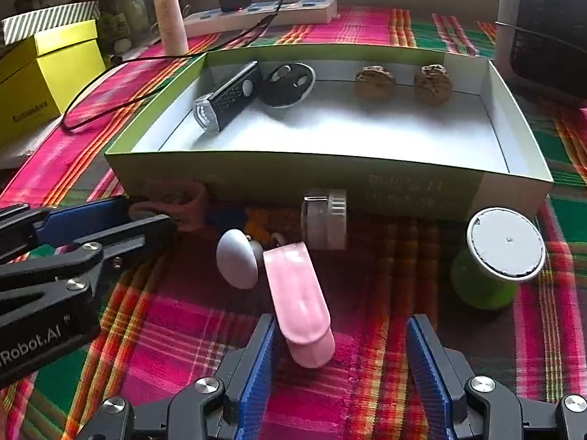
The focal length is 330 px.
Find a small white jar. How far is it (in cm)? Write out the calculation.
Location: (327, 219)
Endpoints: (324, 190), (324, 250)
Size in the image = 250 - 190 = 60 px
Real size ≈ 2.5 cm
Depth = focal length * real size / size in the image = 330 * 2.5 / 60 = 13.8 cm
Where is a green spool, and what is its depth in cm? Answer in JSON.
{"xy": [494, 263], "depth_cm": 10.7}
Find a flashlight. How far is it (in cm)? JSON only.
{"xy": [224, 100], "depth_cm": 20.2}
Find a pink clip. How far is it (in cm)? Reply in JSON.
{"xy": [299, 304], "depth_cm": 11.0}
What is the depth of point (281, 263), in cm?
12.1
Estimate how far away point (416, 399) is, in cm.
10.9
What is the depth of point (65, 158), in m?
0.219
